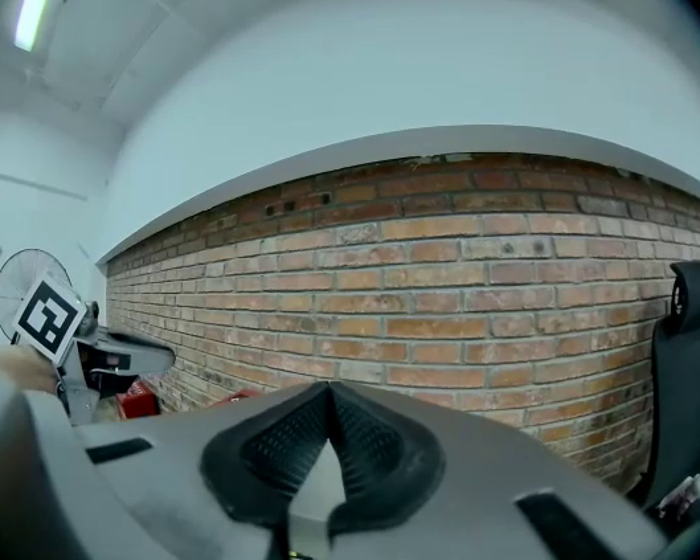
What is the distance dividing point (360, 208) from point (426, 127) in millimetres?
240

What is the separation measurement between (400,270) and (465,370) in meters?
0.272

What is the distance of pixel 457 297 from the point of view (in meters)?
0.420

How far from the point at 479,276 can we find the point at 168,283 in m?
1.186

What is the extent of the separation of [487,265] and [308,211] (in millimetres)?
471

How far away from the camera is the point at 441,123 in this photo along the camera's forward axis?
12.43 inches

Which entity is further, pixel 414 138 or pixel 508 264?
pixel 508 264

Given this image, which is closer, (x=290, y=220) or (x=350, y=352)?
(x=350, y=352)

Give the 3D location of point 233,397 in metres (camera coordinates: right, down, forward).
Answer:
(-0.343, 0.357, 0.492)

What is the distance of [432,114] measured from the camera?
12.61 inches

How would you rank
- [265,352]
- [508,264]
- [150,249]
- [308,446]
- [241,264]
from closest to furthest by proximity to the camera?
[308,446], [508,264], [265,352], [241,264], [150,249]

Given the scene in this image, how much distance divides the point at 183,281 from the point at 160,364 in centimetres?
72.2

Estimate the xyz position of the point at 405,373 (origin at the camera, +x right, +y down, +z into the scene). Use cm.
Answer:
(13.2, 21.8, 43.8)

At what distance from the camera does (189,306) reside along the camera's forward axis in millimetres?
668

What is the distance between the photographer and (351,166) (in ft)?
1.514

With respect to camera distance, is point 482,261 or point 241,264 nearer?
point 482,261

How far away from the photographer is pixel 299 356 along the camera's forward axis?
0.515 meters

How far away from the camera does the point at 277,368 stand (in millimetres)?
532

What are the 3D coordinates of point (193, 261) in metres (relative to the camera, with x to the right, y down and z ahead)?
(-0.635, -0.076, 0.678)

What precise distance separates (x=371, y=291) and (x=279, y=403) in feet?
1.329

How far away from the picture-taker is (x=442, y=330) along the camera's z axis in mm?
424

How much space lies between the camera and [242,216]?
2.000ft

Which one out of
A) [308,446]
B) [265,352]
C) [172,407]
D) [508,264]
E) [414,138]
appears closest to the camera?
[308,446]
